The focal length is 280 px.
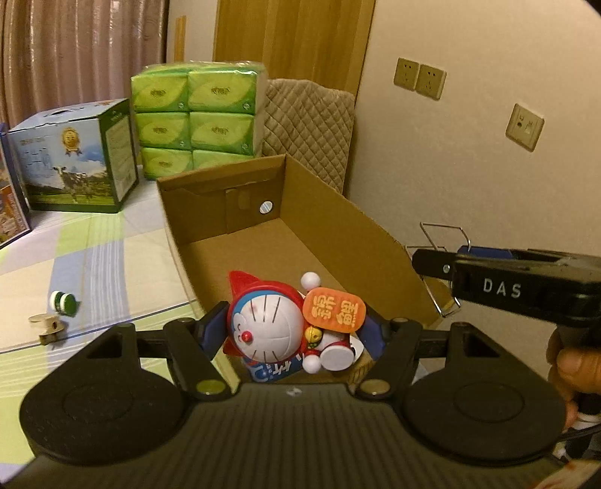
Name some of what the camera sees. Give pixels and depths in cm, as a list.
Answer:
- milk carton box (75, 158): 38.9 cm
- cardboard box (361, 241): 35.4 cm
- checkered bed (113, 263): 38.8 cm
- little green-and-white bottle (63, 302): 28.4 cm

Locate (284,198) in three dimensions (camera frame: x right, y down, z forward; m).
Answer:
(-0.016, -0.072, 0.492)

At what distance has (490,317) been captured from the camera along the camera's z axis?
0.64 meters

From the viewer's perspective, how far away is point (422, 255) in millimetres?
180

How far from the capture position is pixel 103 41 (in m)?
0.84

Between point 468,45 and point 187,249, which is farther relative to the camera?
point 468,45

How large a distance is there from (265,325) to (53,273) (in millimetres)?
451

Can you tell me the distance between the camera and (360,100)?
873 millimetres

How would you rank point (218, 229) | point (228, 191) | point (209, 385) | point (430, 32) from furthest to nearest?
point (430, 32), point (218, 229), point (228, 191), point (209, 385)

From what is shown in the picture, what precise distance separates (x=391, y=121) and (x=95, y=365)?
3.021ft

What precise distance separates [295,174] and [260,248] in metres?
0.13

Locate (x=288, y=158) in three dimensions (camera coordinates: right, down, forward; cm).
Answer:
(-0.8, -12.9, 44.4)

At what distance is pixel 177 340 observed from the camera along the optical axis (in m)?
0.08

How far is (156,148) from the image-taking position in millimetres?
530

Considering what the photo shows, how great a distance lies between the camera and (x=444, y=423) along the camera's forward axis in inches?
1.70

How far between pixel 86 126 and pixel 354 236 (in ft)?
1.55

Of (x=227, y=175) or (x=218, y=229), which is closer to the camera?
(x=227, y=175)

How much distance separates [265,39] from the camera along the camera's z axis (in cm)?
59.5
